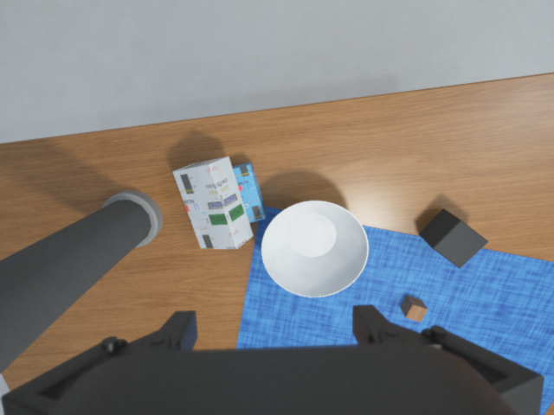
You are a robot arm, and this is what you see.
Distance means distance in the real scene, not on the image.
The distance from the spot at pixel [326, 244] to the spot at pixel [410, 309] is 17 cm.
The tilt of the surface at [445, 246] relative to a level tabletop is 0°.
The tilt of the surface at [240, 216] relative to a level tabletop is 63°.
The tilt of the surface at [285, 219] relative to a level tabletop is 54°.
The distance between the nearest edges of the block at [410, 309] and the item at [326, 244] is 12 cm.
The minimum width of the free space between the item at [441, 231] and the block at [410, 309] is 9 cm.
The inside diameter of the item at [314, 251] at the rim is 15 cm.
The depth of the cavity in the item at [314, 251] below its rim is 6 cm.
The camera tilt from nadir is 18°.
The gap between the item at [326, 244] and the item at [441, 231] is 9 cm.
